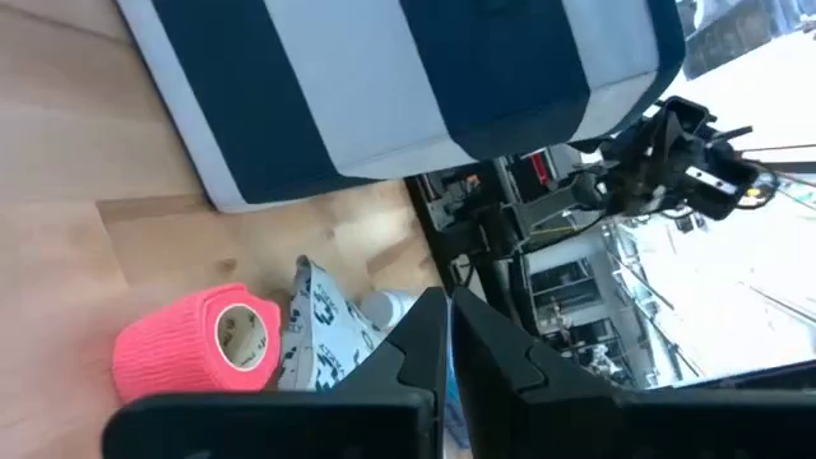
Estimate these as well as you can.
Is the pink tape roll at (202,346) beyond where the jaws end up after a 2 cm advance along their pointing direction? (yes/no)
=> yes
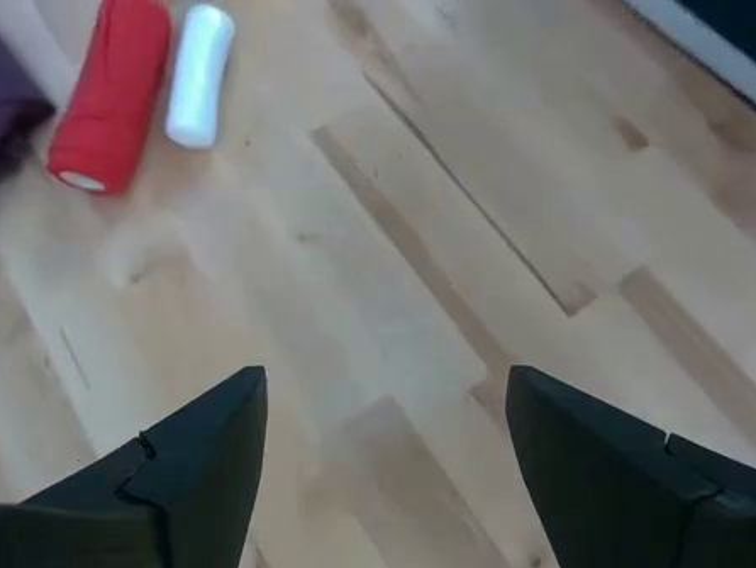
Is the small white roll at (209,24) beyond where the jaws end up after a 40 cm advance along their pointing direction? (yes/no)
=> no
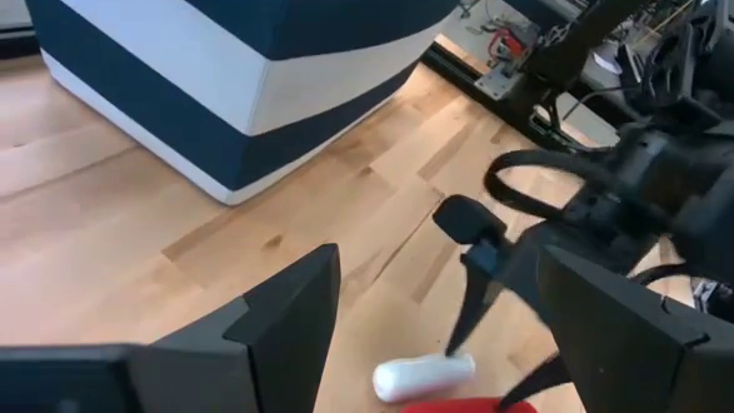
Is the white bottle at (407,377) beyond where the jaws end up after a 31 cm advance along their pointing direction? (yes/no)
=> no
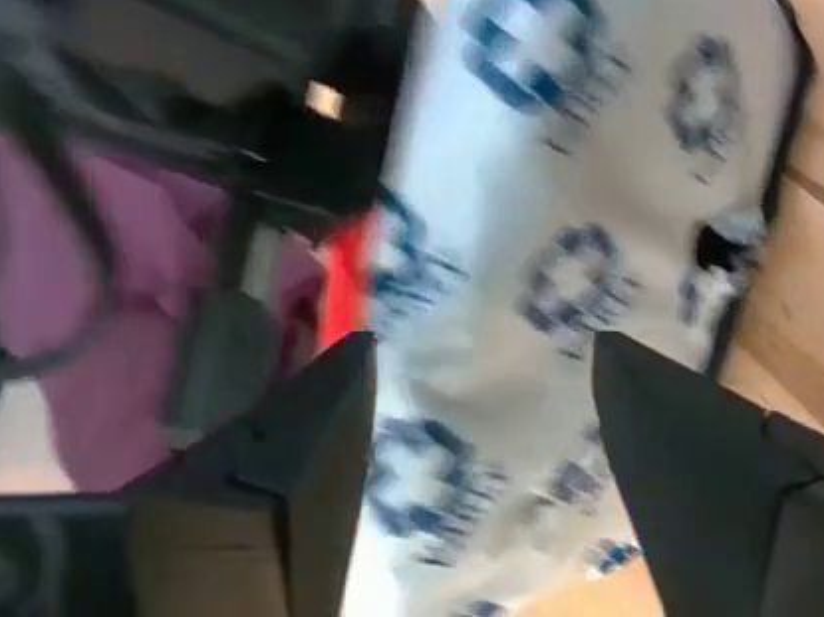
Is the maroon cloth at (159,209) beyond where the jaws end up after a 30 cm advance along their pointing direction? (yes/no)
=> no
